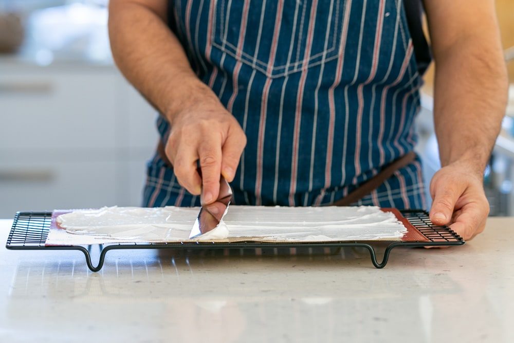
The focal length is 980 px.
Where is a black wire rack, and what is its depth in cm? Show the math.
Location: (39, 228)
Edges: (8, 237), (462, 240)
Apparent size = sqrt((462 - 8)^2 + (240 - 237)^2) = 454 px
Actual size: about 45.7 cm
Distance from the camera = focal length * actual size / apparent size = 980 * 45.7 / 454 = 98.6 cm
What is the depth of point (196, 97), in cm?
118.9
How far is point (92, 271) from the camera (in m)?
0.954
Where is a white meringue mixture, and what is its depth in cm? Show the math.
Location: (232, 223)
Edges: (59, 223), (404, 226)
Apparent size = sqrt((404 - 59)^2 + (226 - 223)^2) = 345 px
Actual size: about 36.2 cm
Distance from the camera = focal length * actual size / apparent size = 980 * 36.2 / 345 = 102.8 cm
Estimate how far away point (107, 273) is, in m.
0.952
